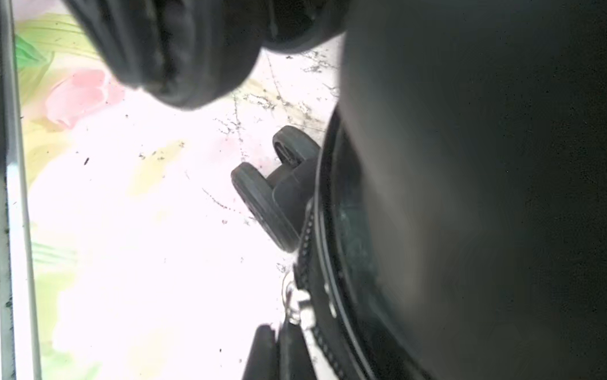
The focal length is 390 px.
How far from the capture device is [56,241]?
24.0cm

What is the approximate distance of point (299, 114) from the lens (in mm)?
262

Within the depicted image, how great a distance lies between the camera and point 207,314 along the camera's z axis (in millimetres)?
221

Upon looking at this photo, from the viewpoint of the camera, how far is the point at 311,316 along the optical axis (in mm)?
131

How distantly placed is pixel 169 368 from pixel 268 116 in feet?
0.496

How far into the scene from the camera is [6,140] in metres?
0.266

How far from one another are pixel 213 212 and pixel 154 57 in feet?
0.621

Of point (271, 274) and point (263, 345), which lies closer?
point (263, 345)

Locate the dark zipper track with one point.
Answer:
(307, 243)

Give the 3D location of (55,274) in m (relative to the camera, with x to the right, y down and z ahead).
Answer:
(-0.152, 0.047, 0.232)

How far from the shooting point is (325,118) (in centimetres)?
26.1

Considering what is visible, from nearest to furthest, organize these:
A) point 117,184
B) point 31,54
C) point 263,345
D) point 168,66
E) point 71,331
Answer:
1. point 168,66
2. point 263,345
3. point 71,331
4. point 117,184
5. point 31,54

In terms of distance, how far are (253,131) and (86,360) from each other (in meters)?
0.156

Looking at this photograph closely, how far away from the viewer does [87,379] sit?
21.3 centimetres

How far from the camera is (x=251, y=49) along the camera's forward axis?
0.055 m

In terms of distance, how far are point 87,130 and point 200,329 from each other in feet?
0.517

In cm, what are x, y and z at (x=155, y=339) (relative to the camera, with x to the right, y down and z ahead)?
(-8.2, 7.4, 21.8)

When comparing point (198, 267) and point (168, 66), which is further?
point (198, 267)
